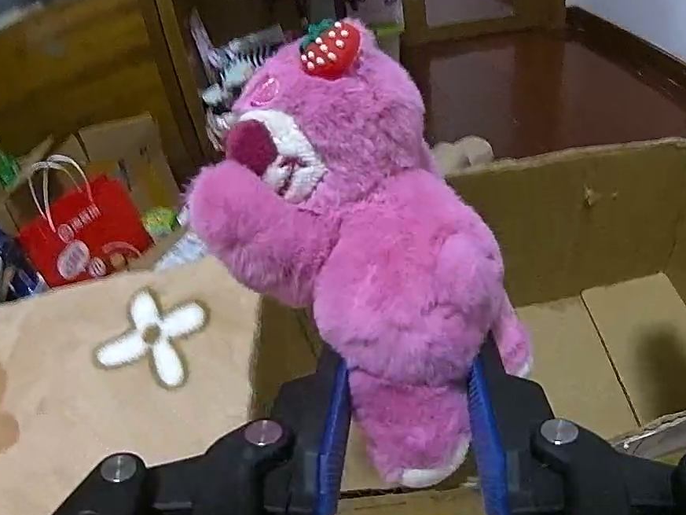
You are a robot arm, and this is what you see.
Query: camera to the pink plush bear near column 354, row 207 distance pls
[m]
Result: 0.105 m
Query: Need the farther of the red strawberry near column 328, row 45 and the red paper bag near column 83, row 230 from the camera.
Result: the red paper bag
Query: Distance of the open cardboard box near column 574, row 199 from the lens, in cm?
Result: 25.0 cm
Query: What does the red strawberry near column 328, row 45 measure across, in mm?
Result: 15 mm
